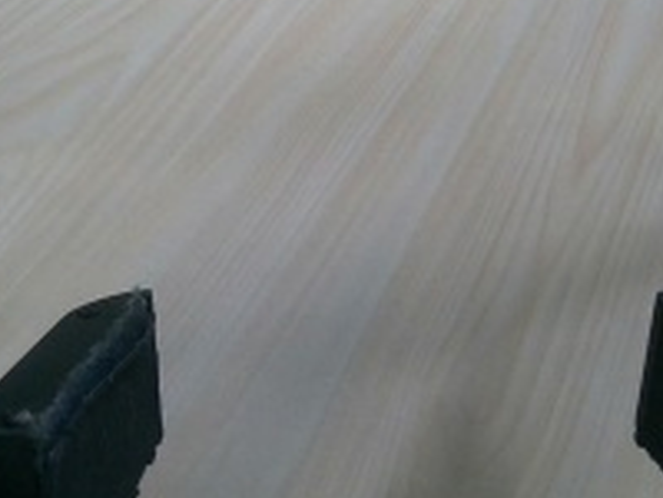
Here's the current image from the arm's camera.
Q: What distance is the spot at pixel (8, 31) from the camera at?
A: Roughly 11.1 in from the viewpoint.
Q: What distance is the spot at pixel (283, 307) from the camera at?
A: Roughly 7.7 in from the viewpoint.
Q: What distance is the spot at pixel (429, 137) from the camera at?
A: Roughly 9.6 in from the viewpoint.
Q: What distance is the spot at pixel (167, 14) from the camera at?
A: Roughly 11.4 in from the viewpoint.
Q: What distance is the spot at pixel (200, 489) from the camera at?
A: Roughly 6.3 in from the viewpoint.
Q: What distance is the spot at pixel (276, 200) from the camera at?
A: Roughly 8.8 in from the viewpoint.
